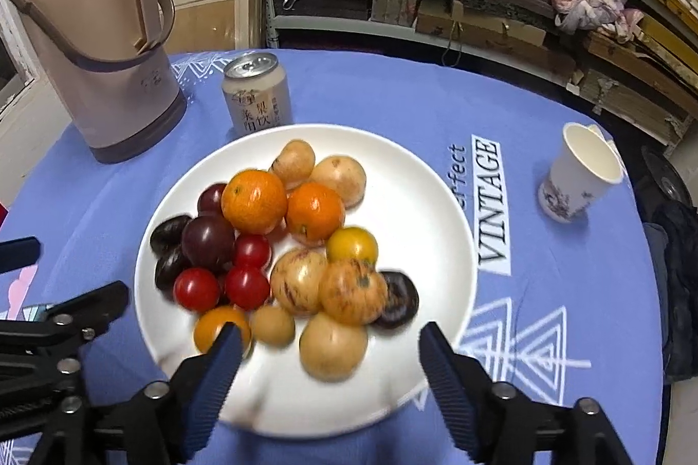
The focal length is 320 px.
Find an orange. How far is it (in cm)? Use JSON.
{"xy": [253, 201], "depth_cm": 20.5}
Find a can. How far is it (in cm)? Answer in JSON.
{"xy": [256, 87], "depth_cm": 25.7}
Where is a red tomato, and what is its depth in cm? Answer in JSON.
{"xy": [196, 291], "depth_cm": 18.4}
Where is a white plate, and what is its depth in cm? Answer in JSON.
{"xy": [416, 219], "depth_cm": 25.6}
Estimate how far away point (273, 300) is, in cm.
21.6
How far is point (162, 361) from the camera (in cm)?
18.0
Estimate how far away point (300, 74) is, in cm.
38.7
